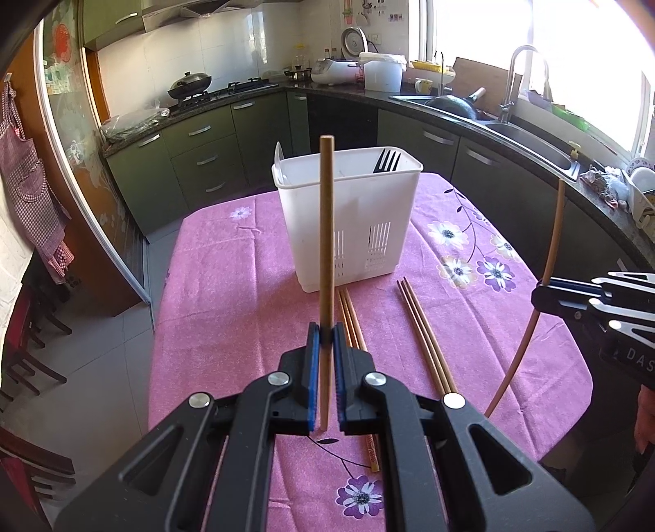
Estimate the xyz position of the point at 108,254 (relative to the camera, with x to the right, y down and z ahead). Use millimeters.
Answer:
(-1036, -70, 873)

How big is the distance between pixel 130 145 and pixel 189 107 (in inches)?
18.46

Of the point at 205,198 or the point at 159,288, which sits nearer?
the point at 159,288

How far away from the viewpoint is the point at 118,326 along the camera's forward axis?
107.8 centimetres

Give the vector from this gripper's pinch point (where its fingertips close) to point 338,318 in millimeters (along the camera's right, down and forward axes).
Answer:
(17, 24, 165)

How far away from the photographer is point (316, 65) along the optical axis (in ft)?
3.768

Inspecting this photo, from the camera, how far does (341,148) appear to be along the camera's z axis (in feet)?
4.167

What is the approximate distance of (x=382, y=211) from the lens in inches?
9.76

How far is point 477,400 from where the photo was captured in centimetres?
21.3

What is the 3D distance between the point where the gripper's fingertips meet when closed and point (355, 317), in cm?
16.8

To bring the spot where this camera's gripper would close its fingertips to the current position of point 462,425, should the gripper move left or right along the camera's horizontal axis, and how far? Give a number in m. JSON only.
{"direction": "right", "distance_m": 0.040}

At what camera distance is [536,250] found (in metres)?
0.584

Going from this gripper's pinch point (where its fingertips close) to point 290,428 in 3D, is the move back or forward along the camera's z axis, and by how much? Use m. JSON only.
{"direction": "back", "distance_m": 0.065}

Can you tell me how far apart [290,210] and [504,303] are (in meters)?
0.314

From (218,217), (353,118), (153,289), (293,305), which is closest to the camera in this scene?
(293,305)

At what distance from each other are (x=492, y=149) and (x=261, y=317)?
2.530ft

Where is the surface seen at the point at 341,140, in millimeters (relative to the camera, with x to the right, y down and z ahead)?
(89, -691, 1230)

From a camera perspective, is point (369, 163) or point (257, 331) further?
point (257, 331)

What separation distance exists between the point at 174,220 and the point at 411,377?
6.065 feet

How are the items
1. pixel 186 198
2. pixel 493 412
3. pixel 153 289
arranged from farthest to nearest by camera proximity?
1. pixel 186 198
2. pixel 153 289
3. pixel 493 412

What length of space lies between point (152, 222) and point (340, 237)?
5.781 ft

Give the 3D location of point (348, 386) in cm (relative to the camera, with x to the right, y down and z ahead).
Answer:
(0.8, 4.0, 7.9)

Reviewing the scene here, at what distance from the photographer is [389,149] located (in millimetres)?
258

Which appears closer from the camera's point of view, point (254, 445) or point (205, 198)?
point (254, 445)

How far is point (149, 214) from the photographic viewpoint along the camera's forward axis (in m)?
1.418

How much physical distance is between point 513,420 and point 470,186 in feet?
2.486

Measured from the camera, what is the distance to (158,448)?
0.146ft
